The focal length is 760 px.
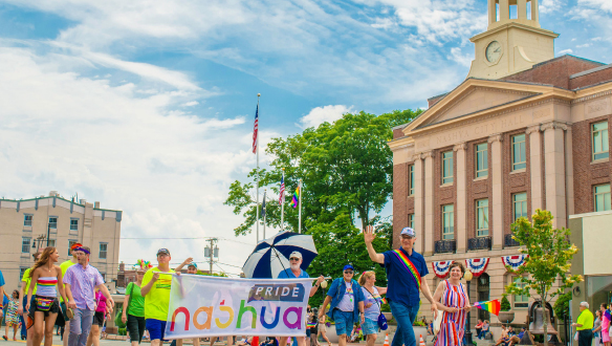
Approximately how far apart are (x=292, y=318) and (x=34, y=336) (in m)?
4.09

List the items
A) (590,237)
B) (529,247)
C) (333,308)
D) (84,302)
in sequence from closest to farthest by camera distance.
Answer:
(84,302) < (333,308) < (529,247) < (590,237)

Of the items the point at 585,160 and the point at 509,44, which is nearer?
the point at 585,160

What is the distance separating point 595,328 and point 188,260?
20675 millimetres

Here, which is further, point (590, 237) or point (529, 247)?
point (590, 237)

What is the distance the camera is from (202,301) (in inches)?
470

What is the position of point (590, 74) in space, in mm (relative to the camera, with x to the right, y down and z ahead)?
(14826, -5096, 39999)

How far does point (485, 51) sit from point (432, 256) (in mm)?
14560

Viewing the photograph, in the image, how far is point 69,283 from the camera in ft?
38.5

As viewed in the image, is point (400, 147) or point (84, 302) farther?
point (400, 147)

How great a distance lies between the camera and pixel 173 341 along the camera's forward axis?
15681 mm

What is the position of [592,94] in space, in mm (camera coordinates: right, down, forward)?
(14688, -3992, 39306)

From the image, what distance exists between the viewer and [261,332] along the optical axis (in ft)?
40.6

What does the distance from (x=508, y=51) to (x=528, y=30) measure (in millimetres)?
2017

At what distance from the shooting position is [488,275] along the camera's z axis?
42.3m

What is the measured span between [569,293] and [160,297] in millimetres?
26218

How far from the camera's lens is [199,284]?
11.9m

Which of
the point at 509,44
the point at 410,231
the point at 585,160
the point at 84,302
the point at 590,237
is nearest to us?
the point at 410,231

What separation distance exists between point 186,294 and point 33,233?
72931 millimetres

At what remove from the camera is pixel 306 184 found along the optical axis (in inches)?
2205

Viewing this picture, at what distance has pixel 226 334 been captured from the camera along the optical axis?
40.6 feet

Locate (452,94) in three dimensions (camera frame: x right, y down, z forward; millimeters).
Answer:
(8646, -4608, 45335)

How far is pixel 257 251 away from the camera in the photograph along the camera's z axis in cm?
1362
